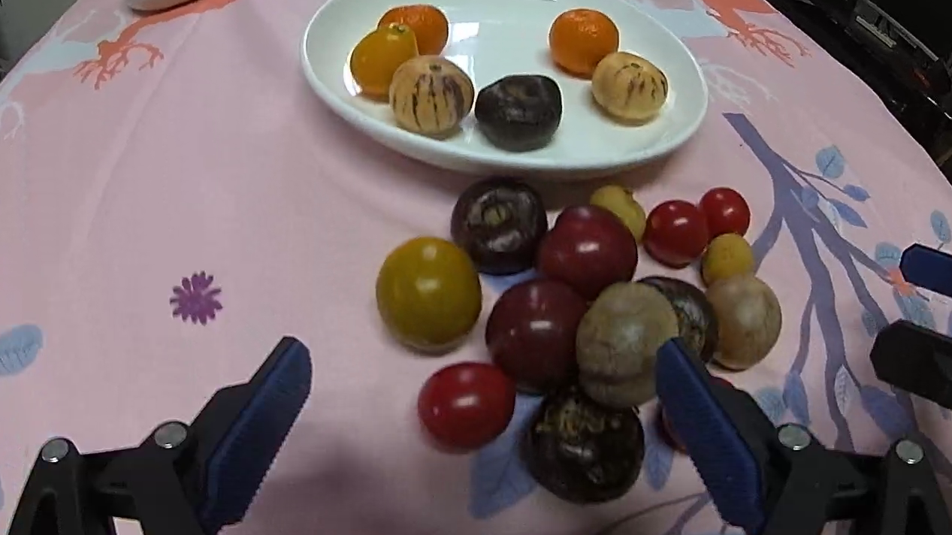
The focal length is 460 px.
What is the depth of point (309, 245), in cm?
19.4
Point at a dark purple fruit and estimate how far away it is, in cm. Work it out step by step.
Position in the image: (500, 219)
Edges: (499, 178), (499, 274)
Size in pixels = 274 - 178 = 96 px
Real size: about 4.2 cm
Depth = focal length * real size / size in pixels = 460 * 4.2 / 96 = 20.1 cm
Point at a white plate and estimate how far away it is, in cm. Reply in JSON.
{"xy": [500, 11], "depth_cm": 34.1}
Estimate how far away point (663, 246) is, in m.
0.20
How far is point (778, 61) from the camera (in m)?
0.36
